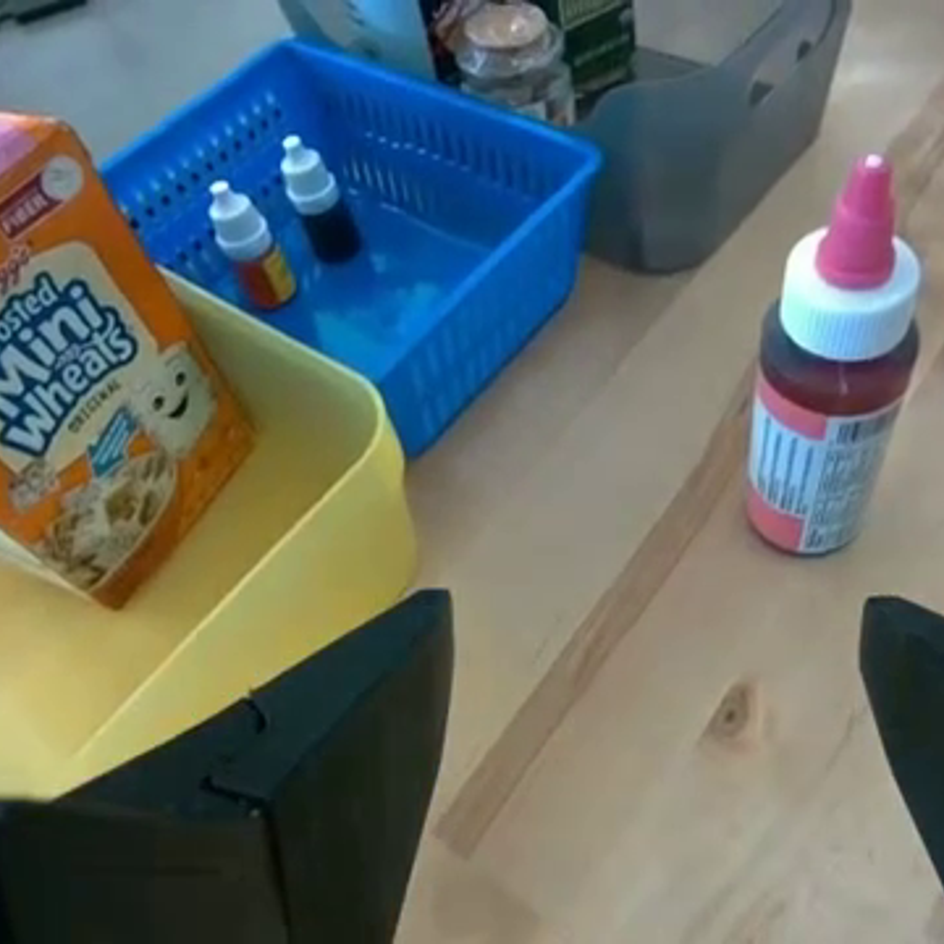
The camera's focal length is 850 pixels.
Left or right: which way does the blue tray seen at (465, 179) travel to reach the yellow tray seen at (1, 685) in this shot?
=> left
Up or down: where is the yellow tray seen at (1, 685) in the image relative to the blue tray seen at (465, 179)?
=> down
So in this frame, is the gripper off to the right or the left of the pink-capped bottle?
=> left
Would the gripper's fingertips be short of the pink-capped bottle after a 200 mm push forward?
=> no
If the robot picked up the yellow tray seen at (1, 685), which way would it have to carry it in the image to reach the pink-capped bottle, down or up?
=> up
So to get the pink-capped bottle to the blue tray seen at (465, 179), are we moving it closer to the camera or farther from the camera?
=> farther
